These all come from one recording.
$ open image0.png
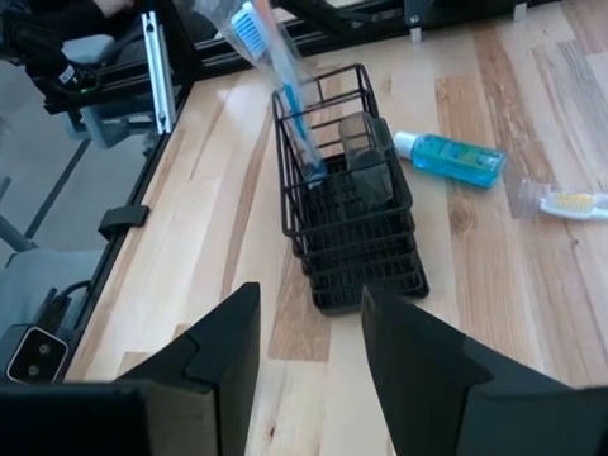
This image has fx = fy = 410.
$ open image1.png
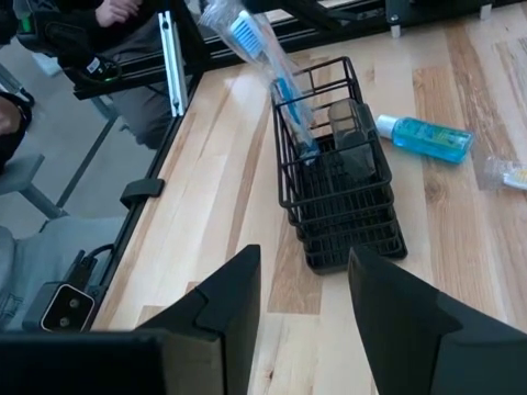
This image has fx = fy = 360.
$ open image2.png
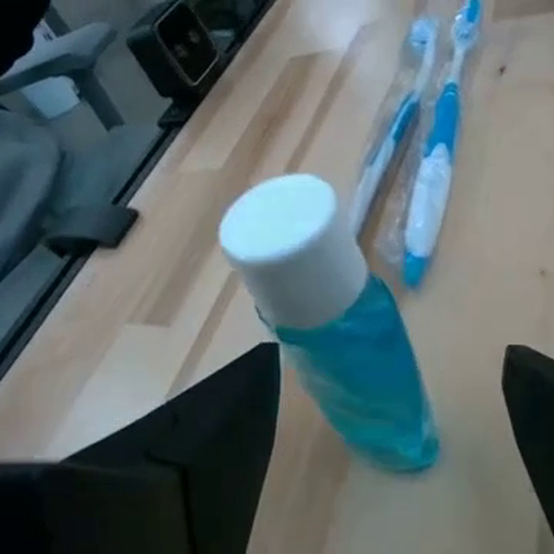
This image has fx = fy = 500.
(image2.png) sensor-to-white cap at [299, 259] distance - 8 cm
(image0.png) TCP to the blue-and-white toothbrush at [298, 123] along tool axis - 23 cm
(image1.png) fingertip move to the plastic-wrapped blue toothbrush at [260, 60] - 2 cm to the left; 6 cm up; 18 cm forward
